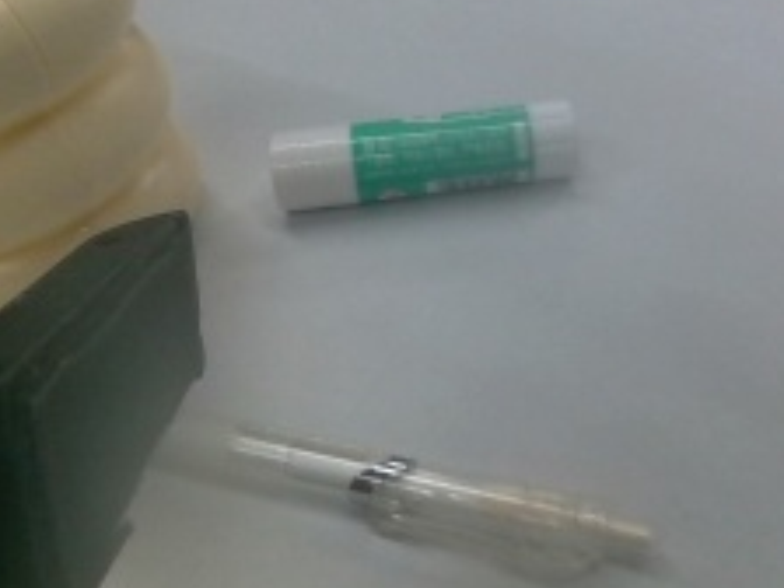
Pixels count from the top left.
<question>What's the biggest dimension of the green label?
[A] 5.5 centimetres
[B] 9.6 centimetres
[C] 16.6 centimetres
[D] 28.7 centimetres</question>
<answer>[A] 5.5 centimetres</answer>
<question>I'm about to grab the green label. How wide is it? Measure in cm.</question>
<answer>2.3 centimetres</answer>
